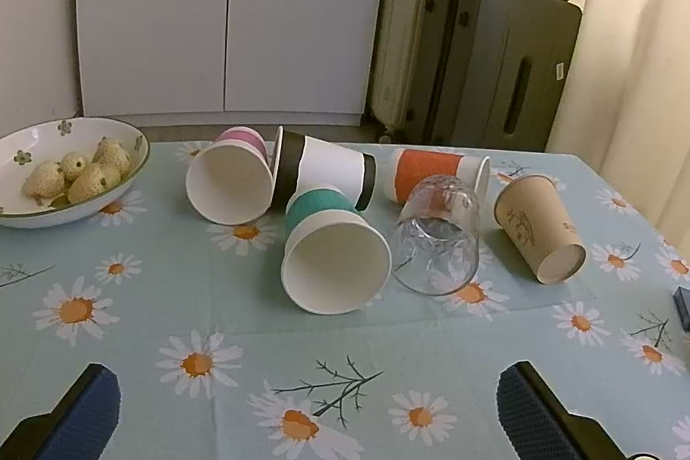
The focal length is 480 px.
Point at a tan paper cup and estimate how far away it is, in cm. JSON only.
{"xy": [528, 210], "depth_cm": 39.3}
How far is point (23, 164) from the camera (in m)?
0.46
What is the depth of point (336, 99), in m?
1.64
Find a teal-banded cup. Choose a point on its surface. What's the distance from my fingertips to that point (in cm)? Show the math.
Where the fingertips would meet: pixel (312, 361), depth ≈ 13.1 cm
Teal-banded cup: pixel (337, 262), depth ≈ 32.4 cm
Forward = object depth − fingertip depth = 32.4 − 13.1 = 19.3 cm
Right of the fingertips ≈ 1.7 cm
Down from the fingertips ≈ -1.9 cm
Distance = √(forward² + right² + down²) = √(19.3² + 1.7² + (-1.9)²) = 19.5 cm
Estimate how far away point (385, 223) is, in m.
0.44
